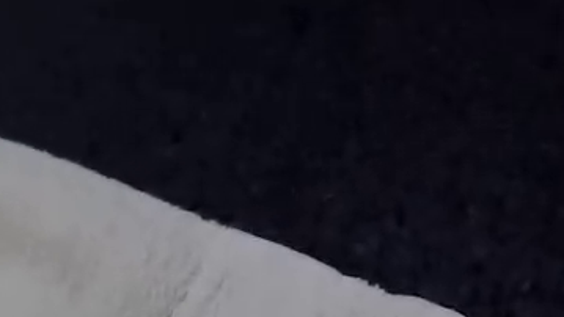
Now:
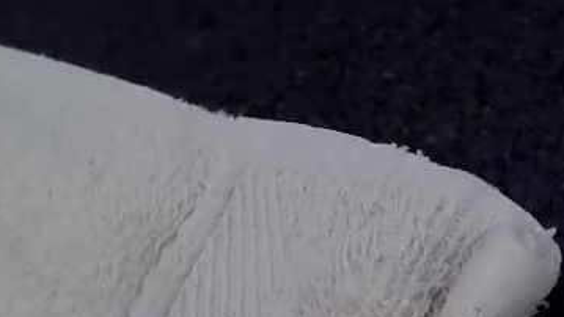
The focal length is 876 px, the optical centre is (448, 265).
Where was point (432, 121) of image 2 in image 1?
[360, 234]
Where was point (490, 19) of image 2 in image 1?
[409, 155]
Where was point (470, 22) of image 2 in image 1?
[393, 157]
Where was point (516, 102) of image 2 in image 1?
[426, 223]
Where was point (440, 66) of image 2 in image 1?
[368, 191]
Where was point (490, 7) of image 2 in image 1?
[410, 145]
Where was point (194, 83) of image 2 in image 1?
[167, 187]
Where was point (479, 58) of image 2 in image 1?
[399, 187]
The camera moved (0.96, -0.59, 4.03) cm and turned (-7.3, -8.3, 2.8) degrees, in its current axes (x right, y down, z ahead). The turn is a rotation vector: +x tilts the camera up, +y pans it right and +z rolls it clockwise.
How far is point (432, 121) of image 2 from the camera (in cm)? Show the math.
Same point in image 1: (360, 234)
Lens distortion: small
Without the rotation = (360, 234) rotated by (7.3, 8.3, -2.8) degrees = (483, 123)
Shift in x = 483 - 432 = 51 px
Pixels from centre = 483 - 448 = 35 px
Depth = (focal length * move right - pixels from centre * move ahead) / shift = (876 * 0.96 - 35 * 4.03) / 51 = (840.96 - 141.05) / 51 = 699.91 / 51 = 13.7 cm
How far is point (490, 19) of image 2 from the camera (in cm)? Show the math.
Same point in image 1: (409, 155)
Lens distortion: too large to triangulate
Depth ≈ 14.6 cm
